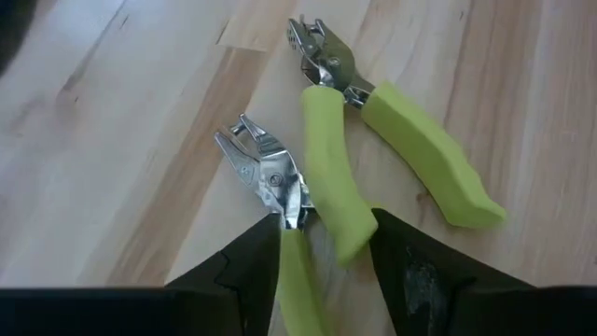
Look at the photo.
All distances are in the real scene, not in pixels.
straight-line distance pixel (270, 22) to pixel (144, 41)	8.3 centimeters
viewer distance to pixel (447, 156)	11.4 centimeters
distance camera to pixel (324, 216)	10.2 centimeters
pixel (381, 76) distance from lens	15.2 centimeters
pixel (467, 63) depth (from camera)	14.7 centimeters
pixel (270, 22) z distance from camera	17.8 centimeters
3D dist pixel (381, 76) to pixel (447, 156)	5.9 centimeters
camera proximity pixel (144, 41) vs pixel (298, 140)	pixel (298, 140)
